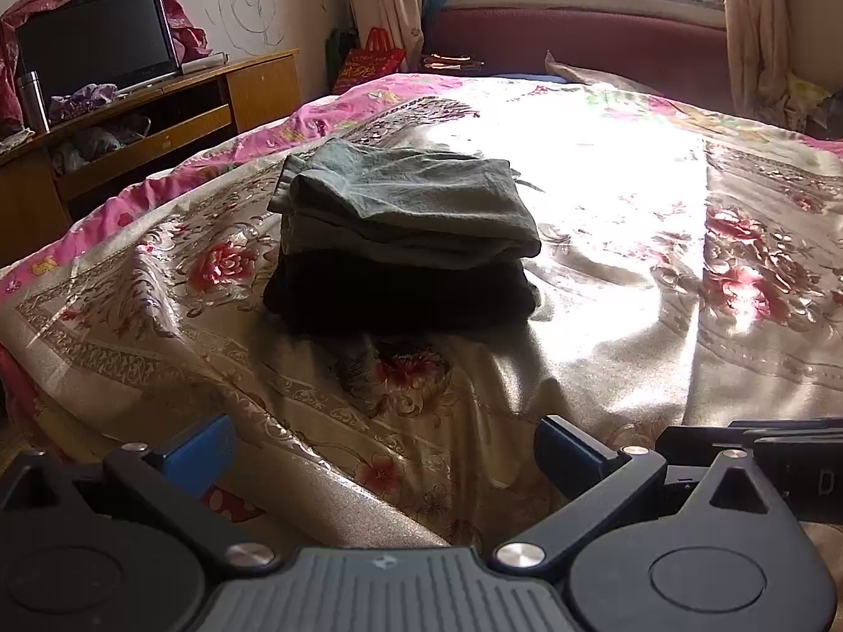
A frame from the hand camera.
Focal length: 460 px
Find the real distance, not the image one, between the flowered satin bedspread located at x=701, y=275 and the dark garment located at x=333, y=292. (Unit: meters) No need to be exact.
0.35 metres

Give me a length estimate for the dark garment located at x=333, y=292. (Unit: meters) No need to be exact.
0.22 metres

